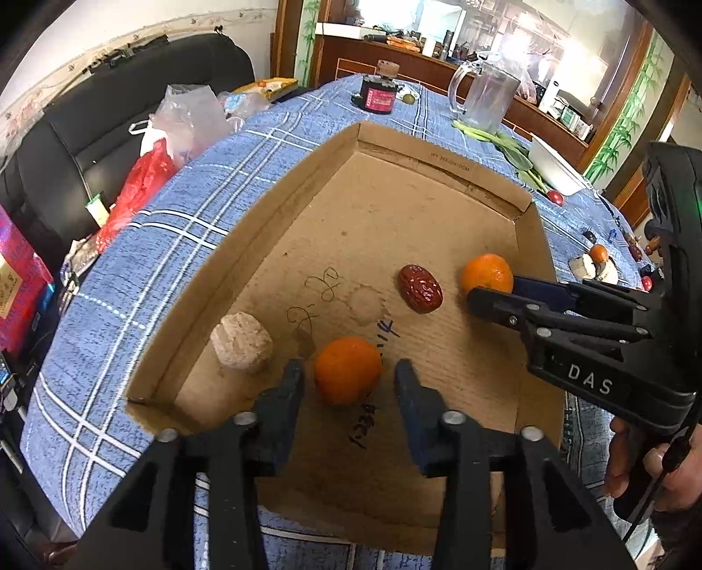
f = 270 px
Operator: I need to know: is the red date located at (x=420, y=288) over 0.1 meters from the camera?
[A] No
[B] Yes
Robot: B
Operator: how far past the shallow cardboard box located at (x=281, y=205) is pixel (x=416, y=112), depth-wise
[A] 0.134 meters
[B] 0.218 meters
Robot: B
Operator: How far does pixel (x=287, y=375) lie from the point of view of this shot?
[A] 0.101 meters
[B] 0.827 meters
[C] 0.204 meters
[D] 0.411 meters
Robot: A
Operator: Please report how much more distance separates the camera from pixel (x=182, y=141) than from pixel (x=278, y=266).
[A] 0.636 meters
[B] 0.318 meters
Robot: B
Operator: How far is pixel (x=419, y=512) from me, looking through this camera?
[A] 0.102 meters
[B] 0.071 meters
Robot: A
